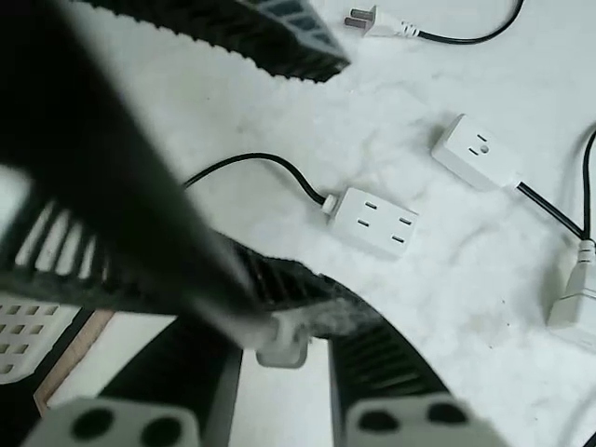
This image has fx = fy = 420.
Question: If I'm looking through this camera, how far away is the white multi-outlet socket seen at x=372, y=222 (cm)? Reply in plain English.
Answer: The white multi-outlet socket seen at x=372, y=222 appears at a camera distance of 25.6 centimetres.

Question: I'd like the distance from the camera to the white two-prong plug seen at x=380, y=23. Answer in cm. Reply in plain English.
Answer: From the lens, the white two-prong plug seen at x=380, y=23 is about 31.5 centimetres away.

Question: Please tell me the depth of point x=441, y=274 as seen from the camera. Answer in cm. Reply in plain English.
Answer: From the lens, point x=441, y=274 is about 26.4 centimetres away.

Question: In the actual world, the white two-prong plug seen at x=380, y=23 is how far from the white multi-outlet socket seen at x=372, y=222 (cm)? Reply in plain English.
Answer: The segment joining the white two-prong plug seen at x=380, y=23 and the white multi-outlet socket seen at x=372, y=222 has a length of 15.9 centimetres.

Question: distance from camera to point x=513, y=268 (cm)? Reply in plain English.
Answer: Seen from the camera, point x=513, y=268 lies at a depth of 27.1 centimetres.

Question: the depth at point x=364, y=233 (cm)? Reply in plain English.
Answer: Relative to the camera, point x=364, y=233 sits at a depth of 25.6 centimetres.

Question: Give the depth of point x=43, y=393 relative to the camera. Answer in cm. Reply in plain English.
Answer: Point x=43, y=393 sits 21.8 centimetres from the camera.

